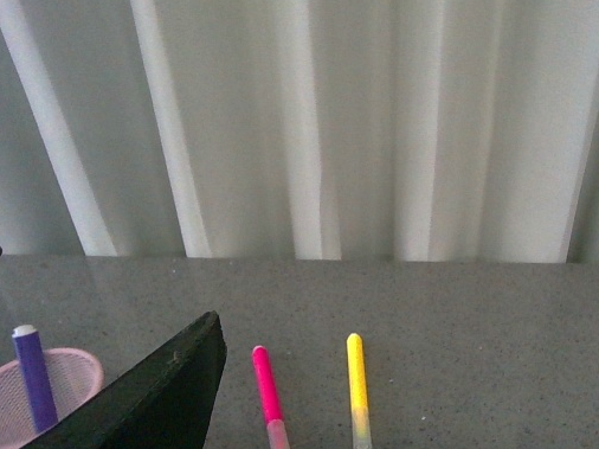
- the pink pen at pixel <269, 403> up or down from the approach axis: down
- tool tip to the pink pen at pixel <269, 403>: 36 cm
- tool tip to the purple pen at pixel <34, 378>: 35 cm
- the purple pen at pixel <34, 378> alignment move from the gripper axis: 25 cm to the left, 19 cm down
